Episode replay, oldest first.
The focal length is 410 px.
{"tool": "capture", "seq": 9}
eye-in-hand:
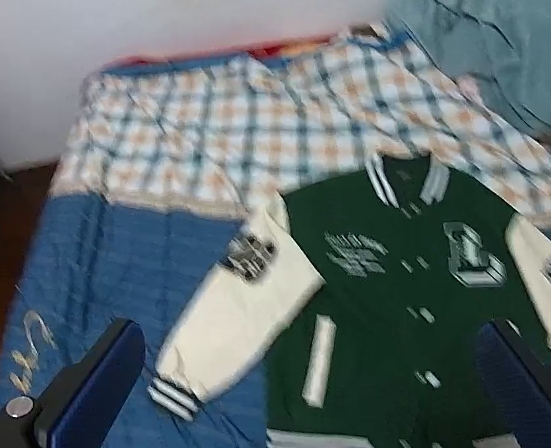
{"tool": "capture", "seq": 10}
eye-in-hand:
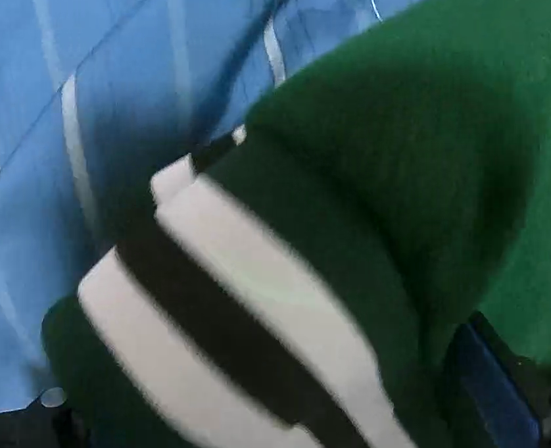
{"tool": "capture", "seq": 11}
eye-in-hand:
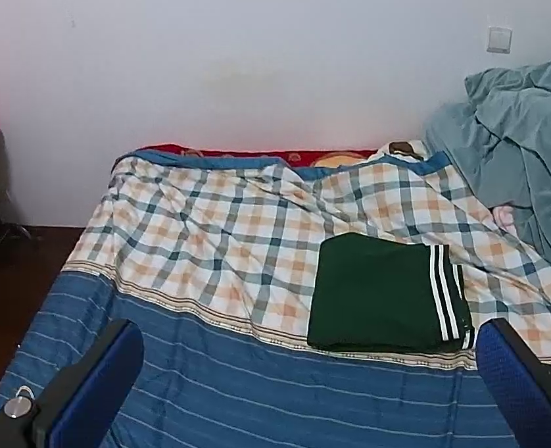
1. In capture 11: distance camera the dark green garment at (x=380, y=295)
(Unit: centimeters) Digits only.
81.7
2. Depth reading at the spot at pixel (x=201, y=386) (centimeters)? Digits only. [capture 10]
7.1
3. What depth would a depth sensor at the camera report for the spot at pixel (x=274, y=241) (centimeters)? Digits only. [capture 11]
101.3
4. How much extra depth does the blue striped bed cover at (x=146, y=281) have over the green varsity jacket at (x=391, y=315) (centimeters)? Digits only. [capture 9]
12.3
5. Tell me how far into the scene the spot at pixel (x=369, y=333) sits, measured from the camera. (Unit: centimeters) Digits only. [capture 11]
76.3
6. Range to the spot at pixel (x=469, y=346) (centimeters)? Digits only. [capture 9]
62.8
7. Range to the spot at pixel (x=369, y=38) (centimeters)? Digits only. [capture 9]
108.5
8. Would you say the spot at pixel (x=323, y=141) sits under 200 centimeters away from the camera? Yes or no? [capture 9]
Yes.
